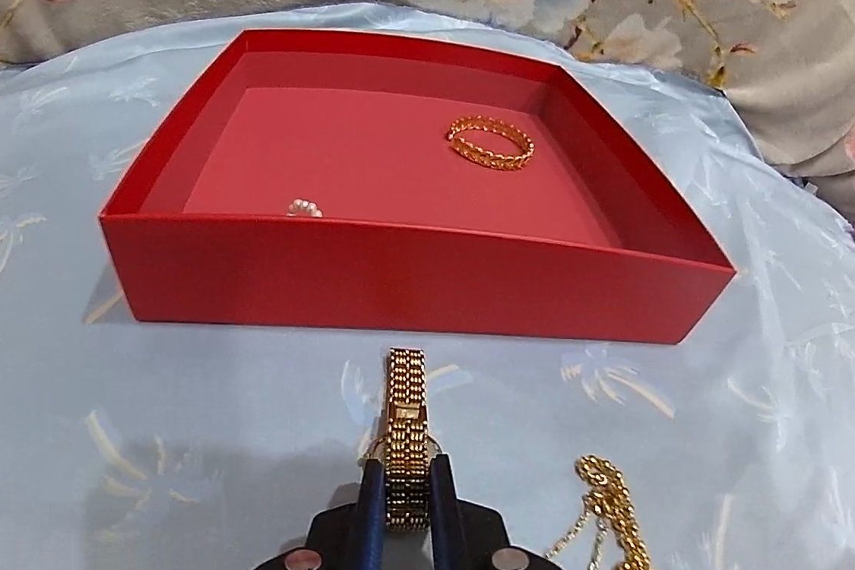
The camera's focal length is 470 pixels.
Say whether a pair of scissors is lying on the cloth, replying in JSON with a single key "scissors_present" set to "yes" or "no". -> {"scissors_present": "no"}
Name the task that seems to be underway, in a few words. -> Putting jewelry into a box
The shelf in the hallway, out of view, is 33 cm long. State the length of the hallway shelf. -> 33 cm
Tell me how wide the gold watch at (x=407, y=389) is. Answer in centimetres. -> 1.5
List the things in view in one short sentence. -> There is an open red box holding a gold bangle and a white beaded item, a gold watch-like band in a gripper, a gold chain, a light blue patterned cloth and floral fabric behind.
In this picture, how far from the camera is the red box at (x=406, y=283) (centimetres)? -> 15.4
